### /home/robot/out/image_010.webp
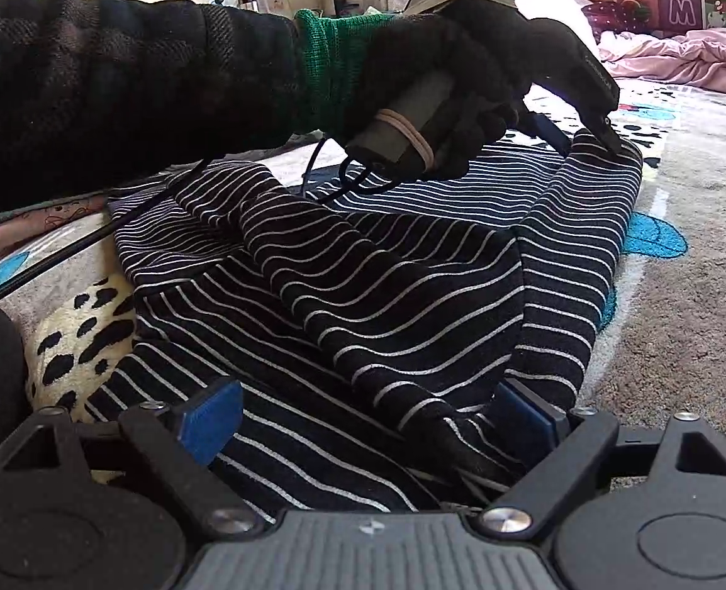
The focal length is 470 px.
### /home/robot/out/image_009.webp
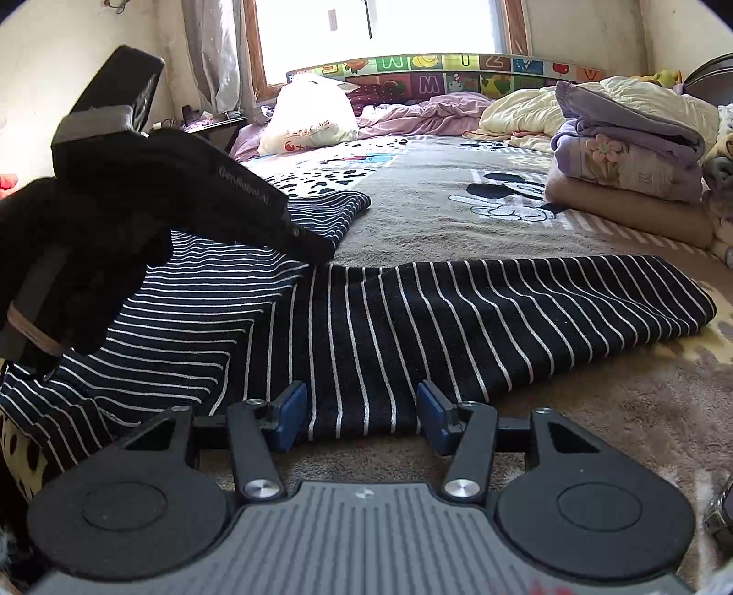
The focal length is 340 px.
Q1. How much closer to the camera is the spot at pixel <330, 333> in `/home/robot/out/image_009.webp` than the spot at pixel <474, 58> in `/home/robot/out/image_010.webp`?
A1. 1.9 in

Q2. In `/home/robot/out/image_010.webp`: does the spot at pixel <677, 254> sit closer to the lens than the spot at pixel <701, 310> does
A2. No

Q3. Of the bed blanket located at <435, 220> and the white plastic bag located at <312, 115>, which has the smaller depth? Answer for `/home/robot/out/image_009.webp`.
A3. The bed blanket

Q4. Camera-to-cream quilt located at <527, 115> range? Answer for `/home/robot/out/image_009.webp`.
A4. 32.3 in

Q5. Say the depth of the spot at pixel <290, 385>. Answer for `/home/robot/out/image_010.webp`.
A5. 6.8 in

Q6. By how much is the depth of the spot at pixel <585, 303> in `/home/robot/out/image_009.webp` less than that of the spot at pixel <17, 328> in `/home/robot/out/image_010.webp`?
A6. 4.3 in

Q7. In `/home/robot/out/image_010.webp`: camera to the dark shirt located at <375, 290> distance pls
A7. 7.9 in

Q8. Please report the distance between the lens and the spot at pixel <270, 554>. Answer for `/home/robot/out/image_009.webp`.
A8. 1.6 in

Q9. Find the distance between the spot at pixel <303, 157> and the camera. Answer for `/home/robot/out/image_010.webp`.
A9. 21.2 in

